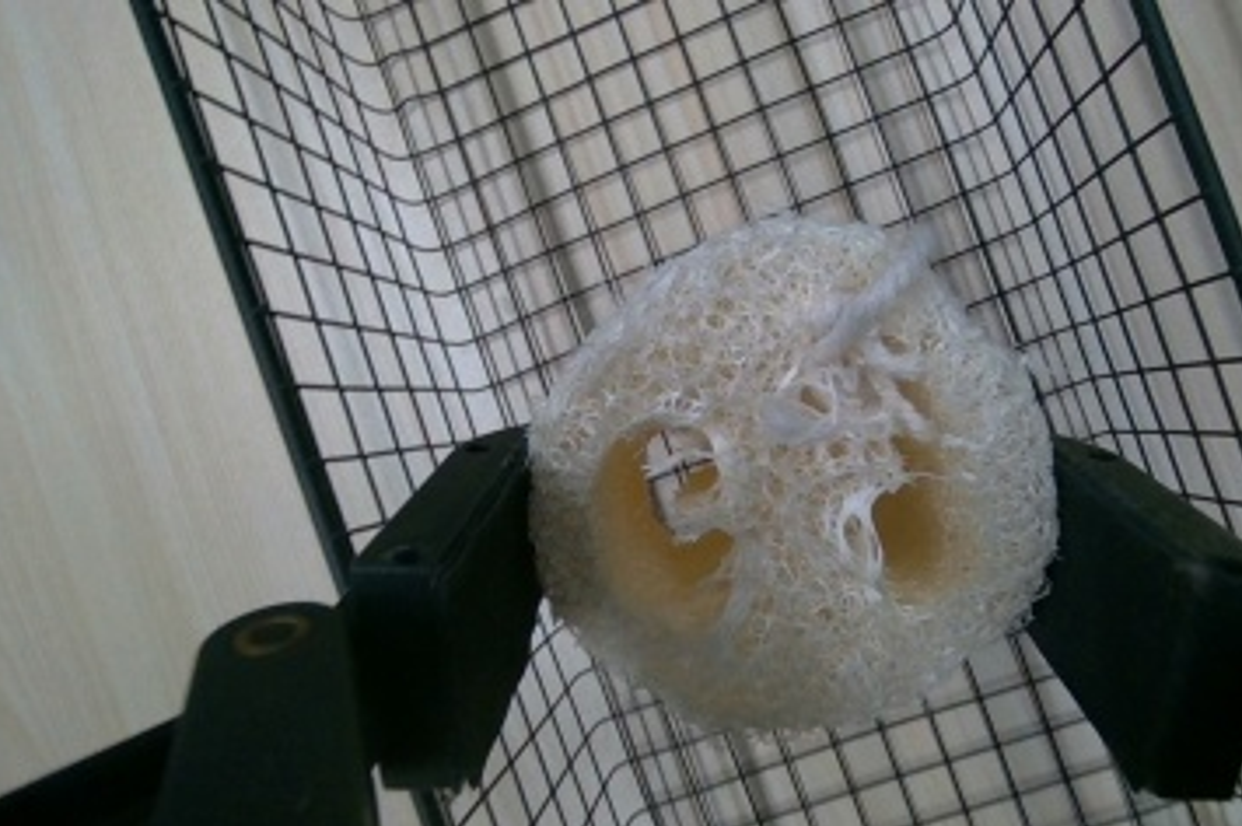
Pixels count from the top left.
How far does the basket lie from the point of view of this shot? -> Approximately 0.202 m
check: width of the loofah sponge < 0.04 m? (yes/no) -> No
Estimate the distance between the camera and the loofah sponge. -> Approximately 0.080 m
